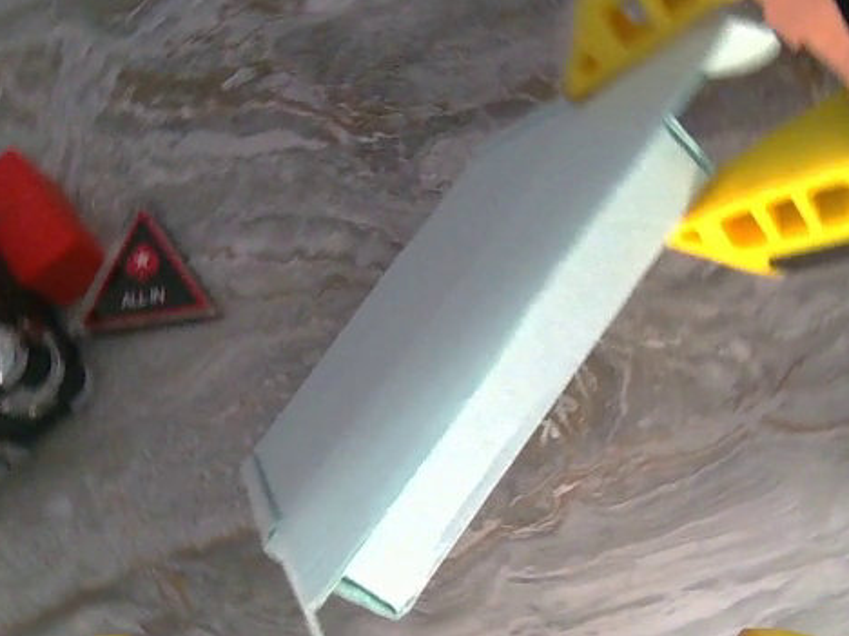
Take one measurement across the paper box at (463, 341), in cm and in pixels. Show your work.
True span ≈ 14.5 cm
Edges: (292, 584), (673, 45)
Span in pixels = sqrt((673 - 292)^2 + (584 - 45)^2) = 660 px
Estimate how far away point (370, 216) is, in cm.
30.4
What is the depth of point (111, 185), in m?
0.328
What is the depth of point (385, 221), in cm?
30.3
